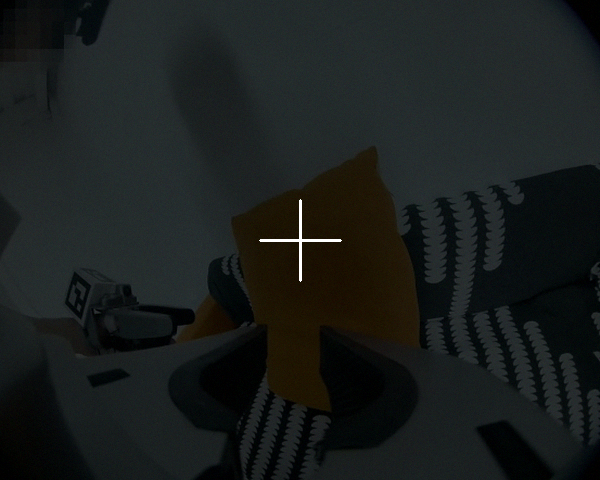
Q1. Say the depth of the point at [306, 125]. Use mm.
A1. 288 millimetres.

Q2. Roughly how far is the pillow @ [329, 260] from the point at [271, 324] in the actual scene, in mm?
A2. 189 millimetres.

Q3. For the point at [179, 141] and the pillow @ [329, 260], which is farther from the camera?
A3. The point at [179, 141].

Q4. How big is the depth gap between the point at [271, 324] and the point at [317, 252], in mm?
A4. 45 millimetres.

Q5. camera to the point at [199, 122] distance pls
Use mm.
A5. 326 millimetres.

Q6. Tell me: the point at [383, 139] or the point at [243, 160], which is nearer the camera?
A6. The point at [383, 139].

